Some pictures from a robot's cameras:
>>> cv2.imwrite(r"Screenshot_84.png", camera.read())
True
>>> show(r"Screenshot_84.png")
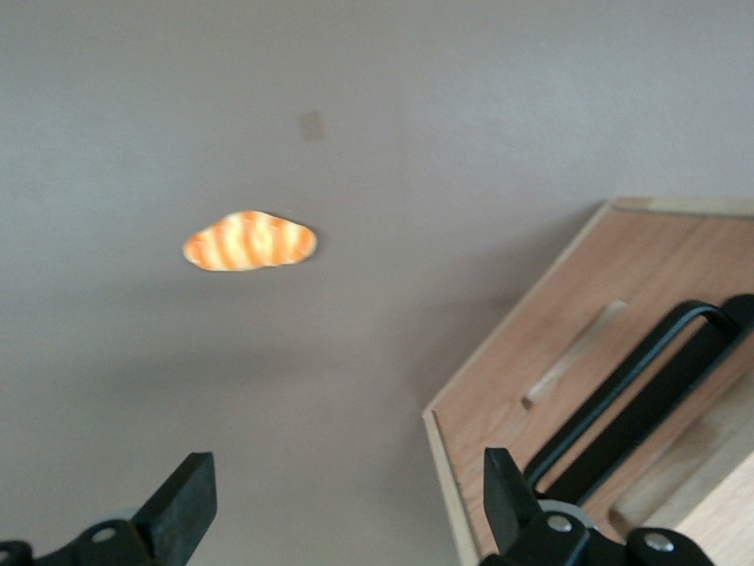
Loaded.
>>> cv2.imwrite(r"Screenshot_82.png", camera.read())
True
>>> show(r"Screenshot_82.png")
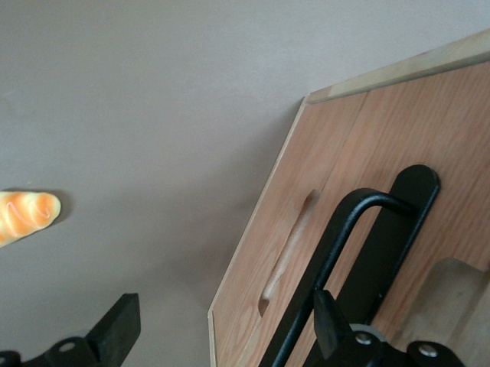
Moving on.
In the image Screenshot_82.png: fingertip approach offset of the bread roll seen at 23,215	165 mm
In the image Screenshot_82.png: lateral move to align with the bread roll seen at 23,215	234 mm to the left
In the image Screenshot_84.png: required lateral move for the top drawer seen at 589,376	right
